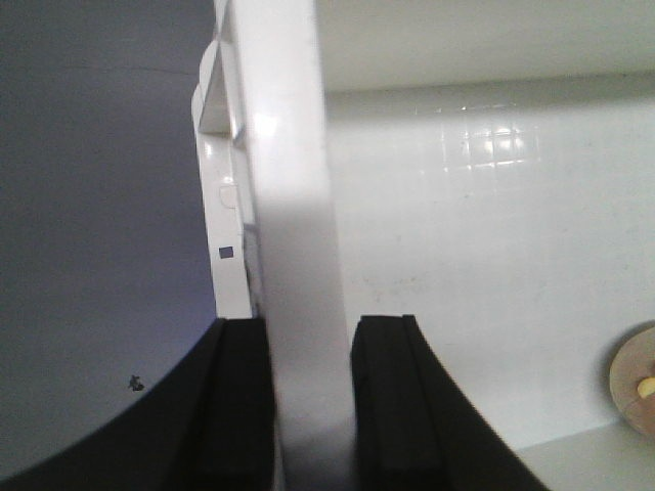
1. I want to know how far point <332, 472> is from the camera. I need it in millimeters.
88 millimeters
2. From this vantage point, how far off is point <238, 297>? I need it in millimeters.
282 millimeters
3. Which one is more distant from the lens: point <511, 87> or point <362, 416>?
point <511, 87>
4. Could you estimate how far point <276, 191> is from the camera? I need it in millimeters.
88 millimeters
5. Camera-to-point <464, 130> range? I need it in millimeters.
357 millimeters
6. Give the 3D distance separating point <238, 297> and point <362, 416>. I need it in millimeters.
205 millimeters
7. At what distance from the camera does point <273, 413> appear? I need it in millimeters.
84 millimeters
